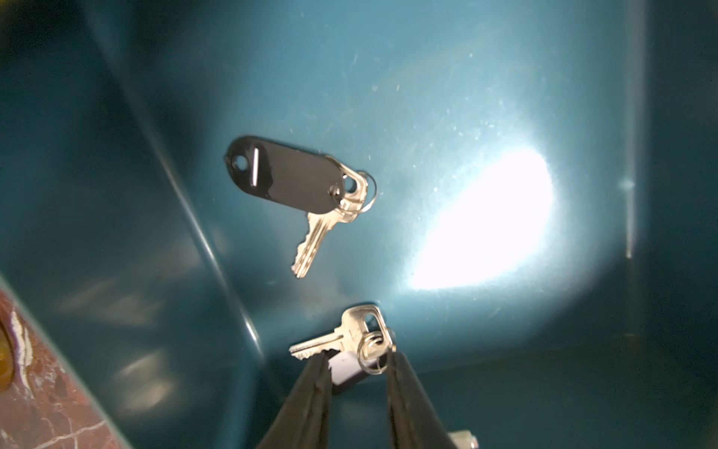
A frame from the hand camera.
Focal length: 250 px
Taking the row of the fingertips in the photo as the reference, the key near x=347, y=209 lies above it.
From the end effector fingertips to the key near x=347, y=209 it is 5.7 centimeters.
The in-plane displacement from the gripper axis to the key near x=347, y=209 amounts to 0.4 centimeters left and 4.5 centimeters up.
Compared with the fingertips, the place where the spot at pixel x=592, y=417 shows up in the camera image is lower.
